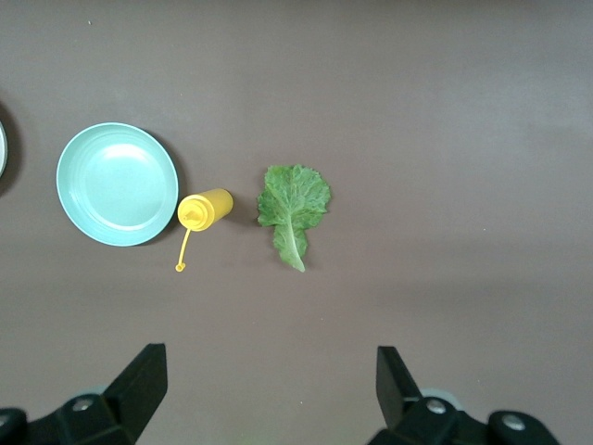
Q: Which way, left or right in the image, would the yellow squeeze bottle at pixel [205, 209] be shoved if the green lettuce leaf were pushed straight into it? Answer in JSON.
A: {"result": "left"}
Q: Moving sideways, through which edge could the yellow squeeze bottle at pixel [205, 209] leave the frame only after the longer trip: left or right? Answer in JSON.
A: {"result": "right"}
